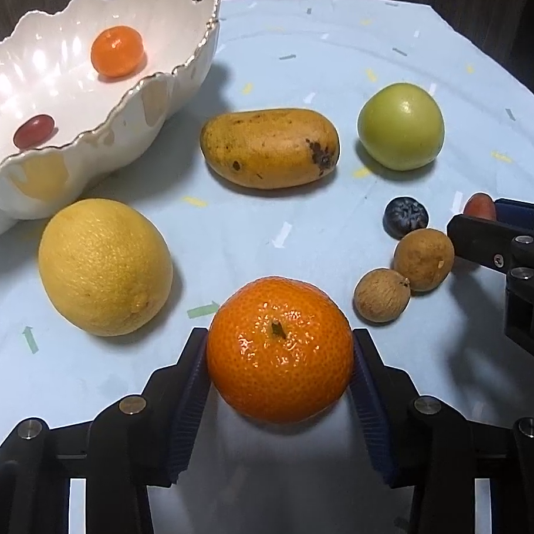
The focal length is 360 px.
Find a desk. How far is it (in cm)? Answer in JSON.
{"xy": [401, 41], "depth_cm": 28.5}
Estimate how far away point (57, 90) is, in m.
0.253
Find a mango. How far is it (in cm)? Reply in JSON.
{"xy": [270, 148], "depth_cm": 16.3}
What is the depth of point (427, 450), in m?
0.062
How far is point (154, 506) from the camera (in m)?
0.102
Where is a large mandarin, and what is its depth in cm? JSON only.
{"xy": [279, 349], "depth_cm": 9.4}
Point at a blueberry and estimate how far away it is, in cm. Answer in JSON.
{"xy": [405, 217], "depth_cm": 16.2}
